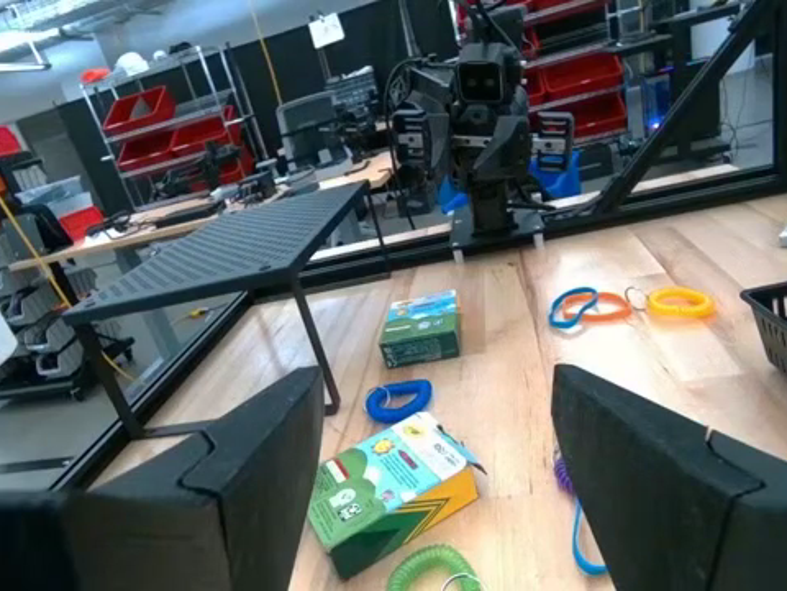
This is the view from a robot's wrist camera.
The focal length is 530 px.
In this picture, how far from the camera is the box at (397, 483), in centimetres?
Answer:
It's about 31.7 centimetres away.
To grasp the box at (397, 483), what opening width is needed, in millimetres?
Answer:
Roughly 100 millimetres.
